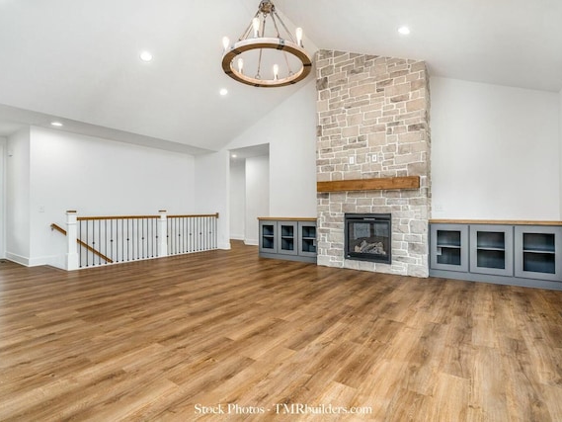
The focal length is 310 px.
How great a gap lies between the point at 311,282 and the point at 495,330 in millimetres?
2367

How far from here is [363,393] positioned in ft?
6.02

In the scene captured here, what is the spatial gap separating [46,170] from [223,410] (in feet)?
21.9

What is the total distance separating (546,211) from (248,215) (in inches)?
288

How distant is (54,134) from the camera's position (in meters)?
6.45

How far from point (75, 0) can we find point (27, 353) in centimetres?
401

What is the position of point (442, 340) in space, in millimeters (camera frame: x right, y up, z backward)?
(1360, -1084, -2560)

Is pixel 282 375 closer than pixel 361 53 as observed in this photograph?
Yes

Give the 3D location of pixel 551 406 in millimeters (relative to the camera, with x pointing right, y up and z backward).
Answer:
(1516, -1094, -1692)

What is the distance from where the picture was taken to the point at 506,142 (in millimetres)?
4757

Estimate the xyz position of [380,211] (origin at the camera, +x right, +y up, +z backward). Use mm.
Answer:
(1717, 0, -5270)

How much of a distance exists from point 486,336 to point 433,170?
334cm

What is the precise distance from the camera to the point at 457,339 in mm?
2578

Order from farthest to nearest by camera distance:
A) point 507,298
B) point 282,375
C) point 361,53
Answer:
point 361,53, point 507,298, point 282,375

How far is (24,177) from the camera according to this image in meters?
6.23

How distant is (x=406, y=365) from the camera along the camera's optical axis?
217 centimetres

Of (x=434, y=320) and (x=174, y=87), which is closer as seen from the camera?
(x=434, y=320)

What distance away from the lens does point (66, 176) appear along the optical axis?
6.66 m

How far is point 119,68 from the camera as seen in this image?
16.3ft

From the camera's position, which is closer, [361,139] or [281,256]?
[361,139]

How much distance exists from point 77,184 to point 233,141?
12.0 feet

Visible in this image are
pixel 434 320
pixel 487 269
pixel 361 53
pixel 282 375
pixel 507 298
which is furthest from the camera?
pixel 361 53

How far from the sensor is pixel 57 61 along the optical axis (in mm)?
4482
